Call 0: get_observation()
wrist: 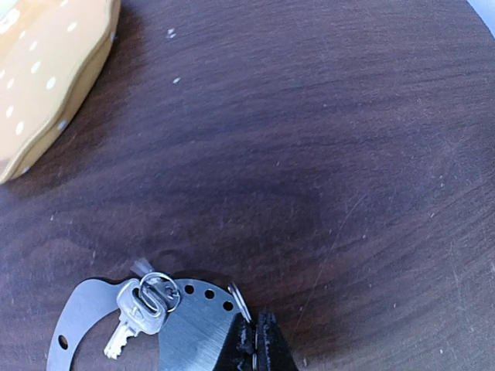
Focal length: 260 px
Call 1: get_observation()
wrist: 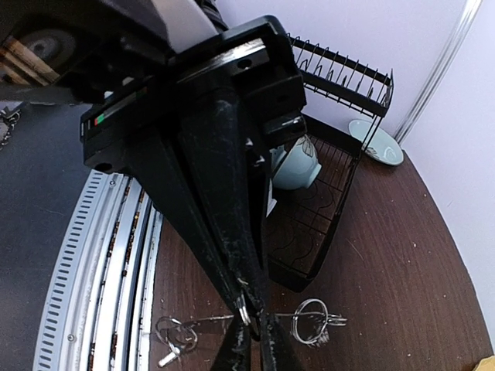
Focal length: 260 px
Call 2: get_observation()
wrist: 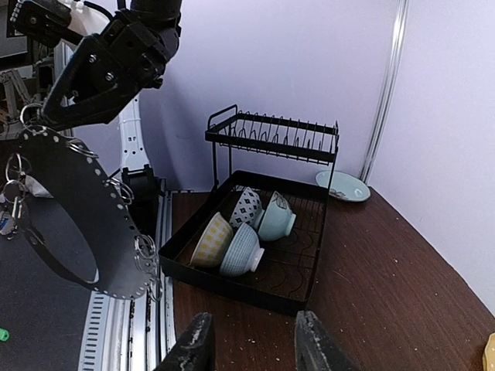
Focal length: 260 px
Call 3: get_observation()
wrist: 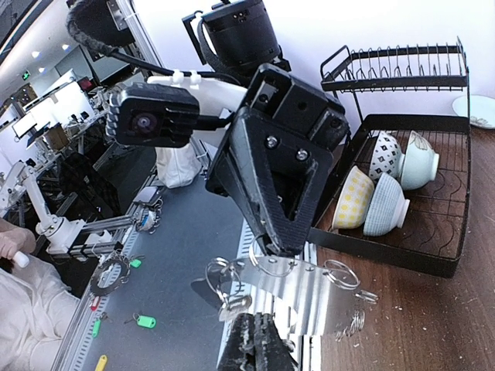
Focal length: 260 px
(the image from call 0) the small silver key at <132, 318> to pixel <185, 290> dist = 3 cm
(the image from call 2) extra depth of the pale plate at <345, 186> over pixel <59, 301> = 51 cm
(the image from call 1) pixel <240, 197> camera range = 9 cm
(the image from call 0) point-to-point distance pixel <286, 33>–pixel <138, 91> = 8 cm
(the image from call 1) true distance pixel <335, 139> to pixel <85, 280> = 60 cm
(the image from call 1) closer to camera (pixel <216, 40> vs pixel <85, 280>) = pixel <216, 40>
